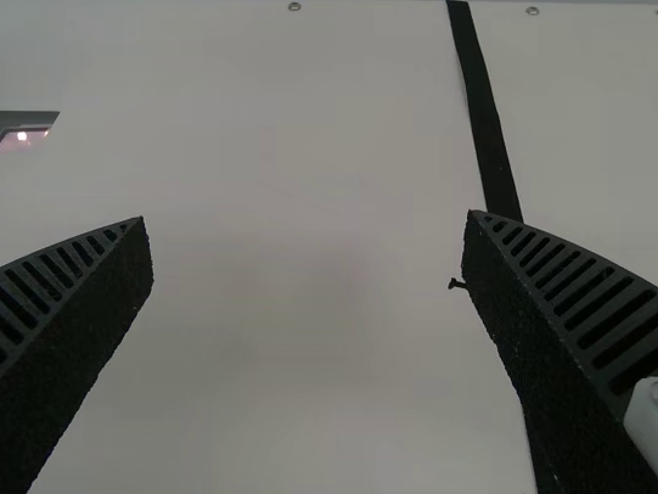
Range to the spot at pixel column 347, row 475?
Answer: Approximately 24.8 cm.
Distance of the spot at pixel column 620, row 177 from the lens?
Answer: It's 36.4 cm away.
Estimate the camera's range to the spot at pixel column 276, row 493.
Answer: It's about 24.4 cm away.
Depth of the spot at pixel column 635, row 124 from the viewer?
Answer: Approximately 39.7 cm.
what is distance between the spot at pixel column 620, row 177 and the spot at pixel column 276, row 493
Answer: About 33.2 cm apart.
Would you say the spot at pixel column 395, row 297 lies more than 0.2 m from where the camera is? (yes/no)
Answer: yes
